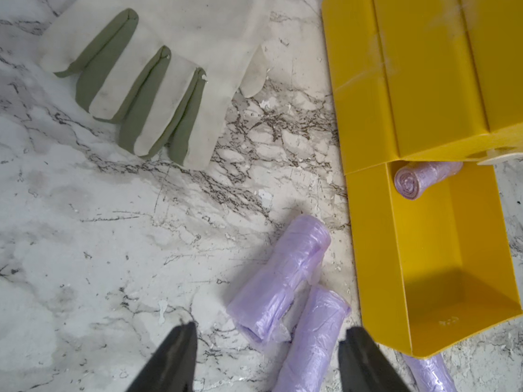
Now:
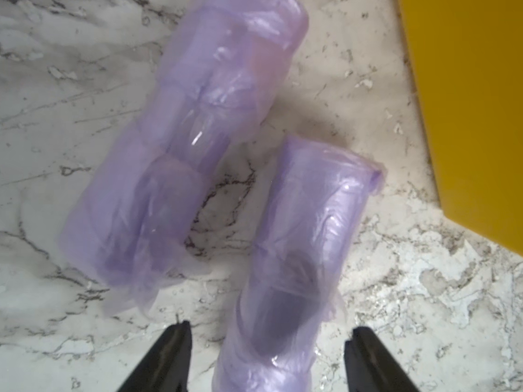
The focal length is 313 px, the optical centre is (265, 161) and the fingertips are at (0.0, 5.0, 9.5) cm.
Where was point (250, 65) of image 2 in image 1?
[314, 256]
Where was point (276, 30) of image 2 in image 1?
[323, 245]
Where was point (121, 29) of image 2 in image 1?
[256, 224]
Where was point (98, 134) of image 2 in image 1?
[236, 266]
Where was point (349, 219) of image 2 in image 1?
[339, 324]
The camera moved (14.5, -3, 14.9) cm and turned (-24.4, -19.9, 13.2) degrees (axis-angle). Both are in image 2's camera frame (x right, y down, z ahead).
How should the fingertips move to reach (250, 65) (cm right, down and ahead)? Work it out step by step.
Match in image 1: (314, 256)
Lens distortion: small
With the camera's turn undone = (314, 256) rotated by (24.4, 19.9, -13.2) degrees = (442, 94)
Disparity in x = 442 - 250 = 192 px
Pixels from centre = 442 - 265 = 177 px
Depth = (focal length * move right - pixels from centre * move ahead) / disparity = (313 * 14.5 - 177 * 14.9) / 192 = (4538.5 - 2637.3) / 192 = 1901.2 / 192 = 9.9 cm
Right of the camera = (x - centre x) * depth / focal length = (250 - 265) * 9.9 / 313 = -0.5 cm
Down from the camera = (y - centre y) * depth / focal length = (65 - 161) * 9.9 / 313 = -3.0 cm
From the fingertips = (right, down, depth) - fingertips = (-0.5, -3.0, 9.9) - (0.0, 5.0, 9.5) = (-0.5, -8.0, 0.4) cm
Would closing now pinch that exact spot? no
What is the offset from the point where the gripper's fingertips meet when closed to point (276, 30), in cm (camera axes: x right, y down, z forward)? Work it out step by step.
Match in image 1: (323, 245)
Lens distortion: small
With the camera's turn undone = (323, 245) rotated by (24.4, 19.9, -13.2) degrees = (452, 80)
Disparity in x = 452 - 276 = 176 px
Pixels from centre = 452 - 265 = 187 px
Depth = (focal length * move right - pixels from centre * move ahead) / disparity = (313 * 14.5 - 187 * 14.9) / 176 = (4538.5 - 2786.3) / 176 = 1752.2 / 176 = 10.0 cm
Right of the camera ~ 0.3 cm
Down from the camera ~ -3.9 cm
From the fingertips = (right, down, depth) - fingertips = (0.3, -3.9, 10.0) - (0.0, 5.0, 9.5) = (0.3, -8.9, 0.5) cm
Would closing now pinch that exact spot? no
